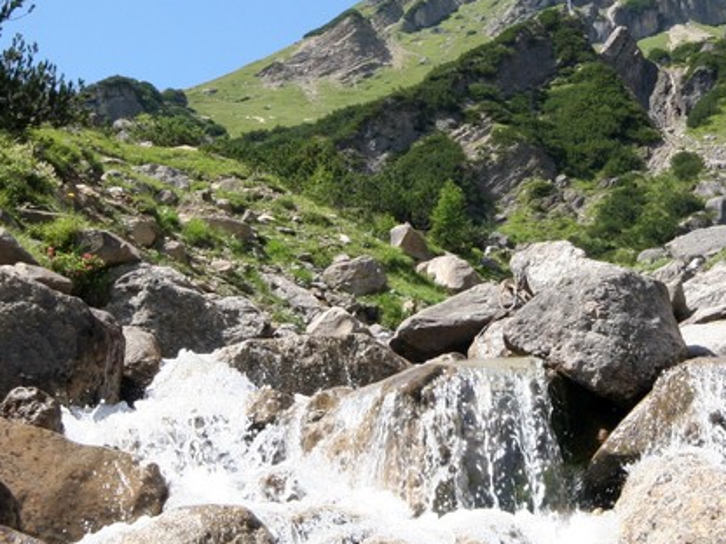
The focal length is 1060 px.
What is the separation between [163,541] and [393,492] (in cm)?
366

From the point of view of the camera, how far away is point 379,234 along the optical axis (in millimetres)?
35688

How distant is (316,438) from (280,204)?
18.6 metres

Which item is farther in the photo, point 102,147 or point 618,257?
point 618,257

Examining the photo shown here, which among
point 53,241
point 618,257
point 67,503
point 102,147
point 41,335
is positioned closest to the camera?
point 67,503

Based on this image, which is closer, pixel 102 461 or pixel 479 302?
pixel 102 461

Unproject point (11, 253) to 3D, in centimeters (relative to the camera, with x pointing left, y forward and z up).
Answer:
(544, 1779, 33)

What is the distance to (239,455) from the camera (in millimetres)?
15299

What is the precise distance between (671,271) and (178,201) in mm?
15816

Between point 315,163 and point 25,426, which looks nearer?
point 25,426

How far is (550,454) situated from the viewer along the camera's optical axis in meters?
13.8

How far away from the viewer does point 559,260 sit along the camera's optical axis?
2085cm

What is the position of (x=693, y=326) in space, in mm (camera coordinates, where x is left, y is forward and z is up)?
(-5898, 18378, -997)

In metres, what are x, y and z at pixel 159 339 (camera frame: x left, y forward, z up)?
(3.36, 18.88, -1.11)

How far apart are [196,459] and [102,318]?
270cm

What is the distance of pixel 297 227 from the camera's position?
3121cm

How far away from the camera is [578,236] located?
75.7 metres

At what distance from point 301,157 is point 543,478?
61.5 meters

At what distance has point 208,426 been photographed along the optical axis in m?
15.6

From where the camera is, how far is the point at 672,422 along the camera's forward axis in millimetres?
12646

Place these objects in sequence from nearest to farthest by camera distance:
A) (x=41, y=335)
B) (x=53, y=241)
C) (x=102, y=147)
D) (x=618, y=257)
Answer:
(x=41, y=335), (x=53, y=241), (x=102, y=147), (x=618, y=257)

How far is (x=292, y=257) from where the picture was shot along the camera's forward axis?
2795cm

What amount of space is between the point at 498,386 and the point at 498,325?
2.59 m
